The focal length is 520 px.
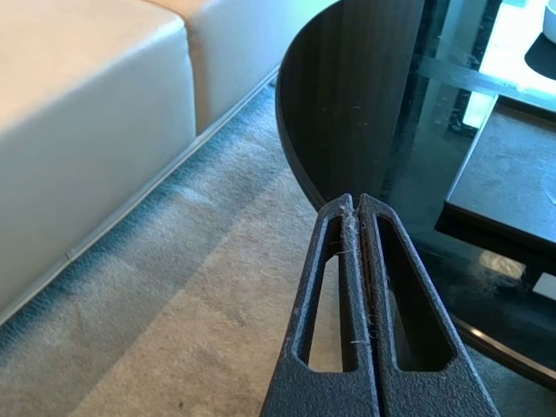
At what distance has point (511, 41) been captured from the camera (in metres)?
0.837

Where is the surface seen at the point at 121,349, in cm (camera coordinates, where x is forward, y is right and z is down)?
(92.0, -27.4, 25.0)

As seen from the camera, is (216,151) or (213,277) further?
(216,151)

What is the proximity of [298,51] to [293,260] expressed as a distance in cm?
44.2

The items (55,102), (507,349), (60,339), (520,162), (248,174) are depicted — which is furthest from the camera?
(248,174)

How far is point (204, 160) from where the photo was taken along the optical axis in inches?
51.01

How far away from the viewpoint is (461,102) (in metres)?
0.699

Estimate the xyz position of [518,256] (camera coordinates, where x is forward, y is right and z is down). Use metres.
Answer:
(0.502, 0.240, 0.048)

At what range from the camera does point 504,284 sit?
1.566 feet

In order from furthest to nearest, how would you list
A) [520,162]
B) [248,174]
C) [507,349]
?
[248,174]
[520,162]
[507,349]

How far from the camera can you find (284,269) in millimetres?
1052

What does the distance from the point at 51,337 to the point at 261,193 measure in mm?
529

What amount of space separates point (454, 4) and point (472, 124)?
0.369 metres

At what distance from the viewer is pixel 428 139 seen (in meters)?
0.640

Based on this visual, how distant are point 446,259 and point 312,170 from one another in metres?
0.181

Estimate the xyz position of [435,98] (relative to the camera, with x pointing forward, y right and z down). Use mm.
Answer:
(707, 216, -149)

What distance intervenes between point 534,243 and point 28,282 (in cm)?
71.8

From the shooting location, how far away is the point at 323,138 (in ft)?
2.073

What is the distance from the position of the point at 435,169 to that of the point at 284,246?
0.544 meters

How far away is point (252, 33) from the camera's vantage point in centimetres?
116.3

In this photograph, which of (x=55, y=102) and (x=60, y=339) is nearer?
(x=55, y=102)

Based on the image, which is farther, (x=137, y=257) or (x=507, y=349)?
(x=137, y=257)

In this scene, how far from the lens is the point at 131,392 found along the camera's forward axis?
859 mm
